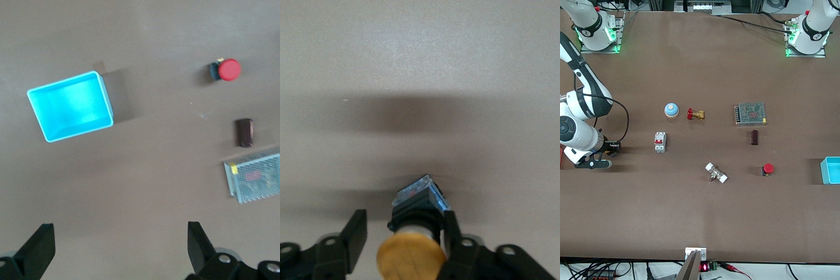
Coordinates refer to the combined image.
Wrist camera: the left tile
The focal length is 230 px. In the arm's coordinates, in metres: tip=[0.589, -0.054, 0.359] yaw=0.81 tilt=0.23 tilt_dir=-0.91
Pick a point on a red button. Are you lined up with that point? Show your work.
Red button: pixel (228, 69)
Where the gripper would land: (137, 119)
Gap right in the picture: about 0.170 m
Gap up in the picture: about 0.105 m
Picture right, in the arm's axes = (cos(yaw), sin(yaw)) = (cos(0.81), sin(0.81)) = (0.689, 0.724)
Picture up, in the arm's axes = (-sin(yaw), cos(yaw)) = (-0.724, 0.689)
Move = gap right * picture right + gap up * picture up = 0.170 * (0.689, 0.724) + 0.105 * (-0.724, 0.689) = (0.041, 0.195) m
Target = tip + move = (0.589, -0.054) + (0.041, 0.195) = (0.630, 0.141) m
Length of the move = sqrt(0.041^2 + 0.195^2) = 0.199 m
Lined up (within 0.02 m)? 0.199 >= 0.02, so no
